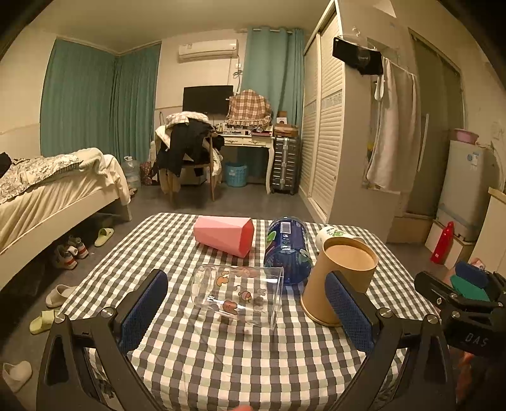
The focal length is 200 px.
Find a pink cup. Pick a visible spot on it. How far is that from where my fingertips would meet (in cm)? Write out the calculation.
Where the fingertips would meet: at (245, 267), depth: about 13.1 cm
Pink cup: at (226, 236), depth: about 31.4 cm
Ahead = object depth - fingertip depth = 31.4 - 13.1 = 18.3 cm
Right of the fingertips: about -3.0 cm
Down from the fingertips: about -0.4 cm
Total distance = sqrt(ahead^2 + right^2 + down^2) = sqrt(18.3^2 + (-3.0)^2 + (-0.4)^2) = 18.5 cm
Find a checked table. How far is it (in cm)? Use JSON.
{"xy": [221, 354], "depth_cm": 16.3}
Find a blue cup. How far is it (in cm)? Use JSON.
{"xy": [286, 250], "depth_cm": 25.0}
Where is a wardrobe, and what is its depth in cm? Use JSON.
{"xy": [328, 126], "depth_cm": 149.1}
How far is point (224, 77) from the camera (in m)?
2.275
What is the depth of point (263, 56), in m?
2.074
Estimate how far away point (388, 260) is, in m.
0.320
